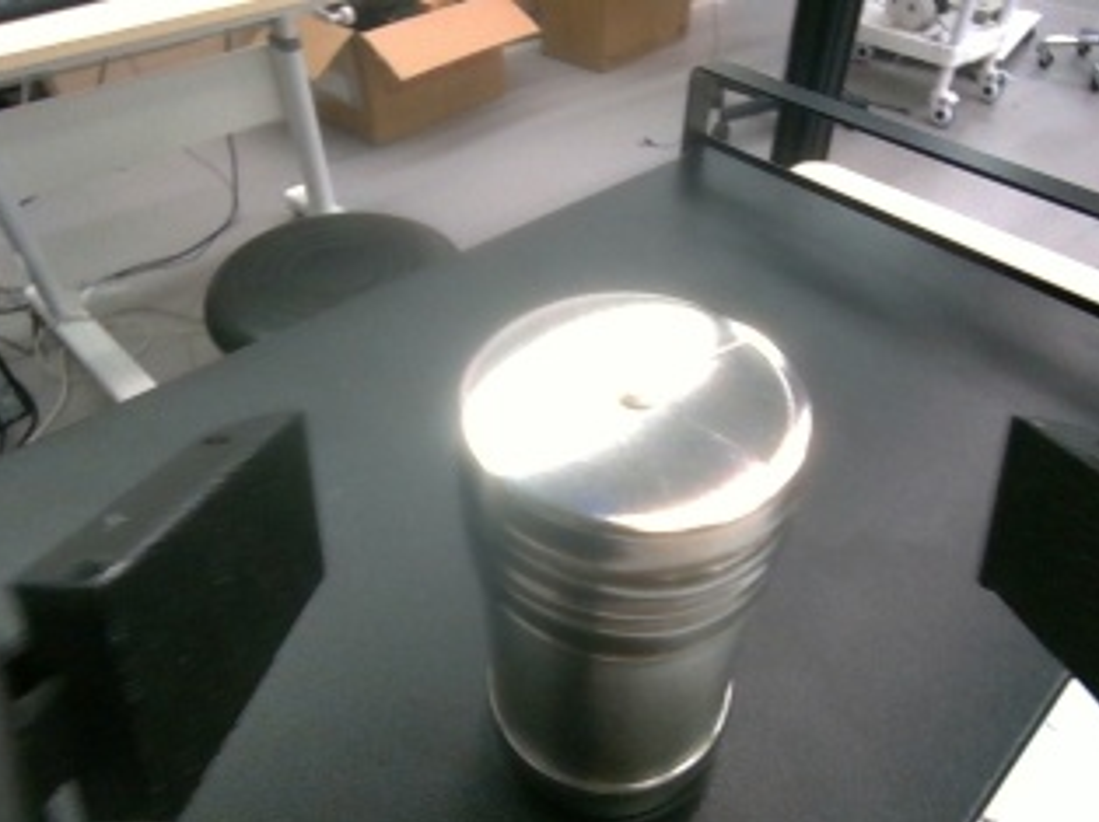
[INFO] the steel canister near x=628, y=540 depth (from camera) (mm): 71
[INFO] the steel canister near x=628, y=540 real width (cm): 3
